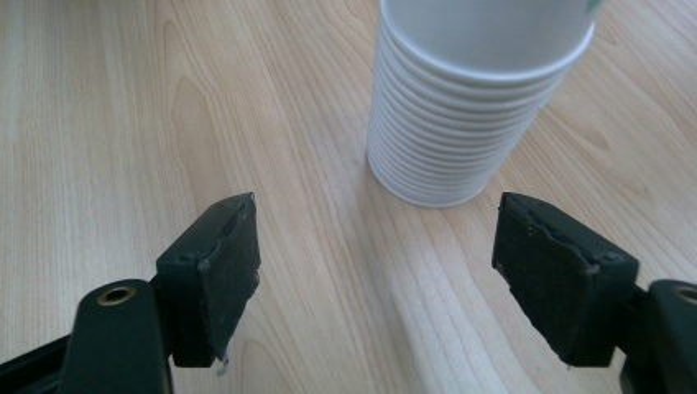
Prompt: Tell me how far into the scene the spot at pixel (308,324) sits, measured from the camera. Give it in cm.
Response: 16.8 centimetres

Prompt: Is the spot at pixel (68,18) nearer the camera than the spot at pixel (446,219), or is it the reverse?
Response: The spot at pixel (446,219)

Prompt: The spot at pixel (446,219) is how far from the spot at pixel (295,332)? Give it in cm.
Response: 9.6 centimetres

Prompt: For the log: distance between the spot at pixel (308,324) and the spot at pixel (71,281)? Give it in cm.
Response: 12.1 centimetres

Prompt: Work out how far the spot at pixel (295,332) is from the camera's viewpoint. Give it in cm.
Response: 16.6 centimetres

